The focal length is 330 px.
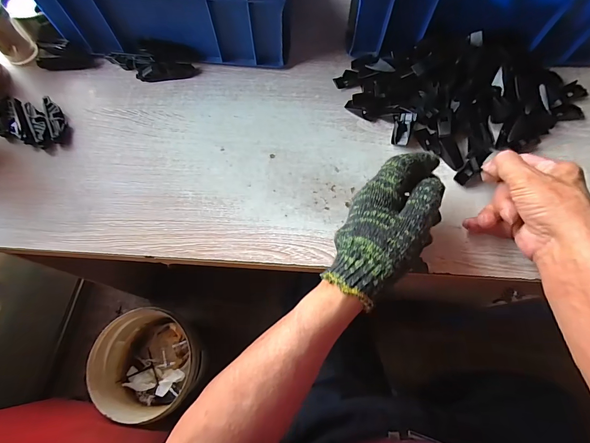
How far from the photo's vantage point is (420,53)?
0.428m

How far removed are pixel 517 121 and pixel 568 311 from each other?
23.9 cm

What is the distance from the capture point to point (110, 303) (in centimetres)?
106.1

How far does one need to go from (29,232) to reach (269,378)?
0.333 meters

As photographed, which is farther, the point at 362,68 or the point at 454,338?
the point at 454,338

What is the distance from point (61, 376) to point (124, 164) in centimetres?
92.3

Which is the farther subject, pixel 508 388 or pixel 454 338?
pixel 454 338

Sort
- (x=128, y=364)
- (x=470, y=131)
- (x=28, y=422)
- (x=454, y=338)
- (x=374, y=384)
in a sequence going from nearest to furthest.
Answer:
(x=470, y=131)
(x=374, y=384)
(x=28, y=422)
(x=128, y=364)
(x=454, y=338)

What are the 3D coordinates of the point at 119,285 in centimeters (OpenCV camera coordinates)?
(-54.3, 19.7, 98.0)

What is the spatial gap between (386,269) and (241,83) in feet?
1.079

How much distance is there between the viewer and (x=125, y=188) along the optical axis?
1.288 feet

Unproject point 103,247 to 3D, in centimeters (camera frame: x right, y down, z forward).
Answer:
(-22.0, 3.0, 36.2)

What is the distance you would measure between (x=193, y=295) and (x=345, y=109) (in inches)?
34.60

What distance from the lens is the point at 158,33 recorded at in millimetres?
424

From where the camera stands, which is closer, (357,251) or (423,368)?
(357,251)

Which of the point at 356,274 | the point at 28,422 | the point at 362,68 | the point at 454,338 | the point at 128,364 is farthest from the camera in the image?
the point at 454,338

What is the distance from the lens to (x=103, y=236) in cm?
36.8

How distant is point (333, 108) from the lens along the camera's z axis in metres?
0.437

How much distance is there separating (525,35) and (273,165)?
0.351m

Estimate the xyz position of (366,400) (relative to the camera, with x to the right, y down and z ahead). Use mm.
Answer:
(92, 233, 438)

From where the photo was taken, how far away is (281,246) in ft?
1.218

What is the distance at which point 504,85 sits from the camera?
1.357 feet

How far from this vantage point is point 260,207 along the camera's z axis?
38.9 cm
